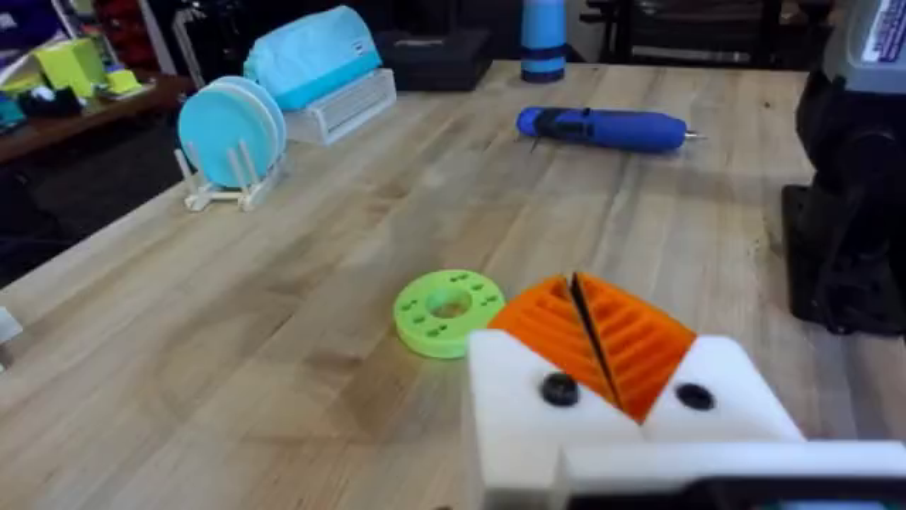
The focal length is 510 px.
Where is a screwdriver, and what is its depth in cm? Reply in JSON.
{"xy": [603, 128], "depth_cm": 62.6}
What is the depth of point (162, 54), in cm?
295.3
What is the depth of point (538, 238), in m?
0.506
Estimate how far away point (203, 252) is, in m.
0.541
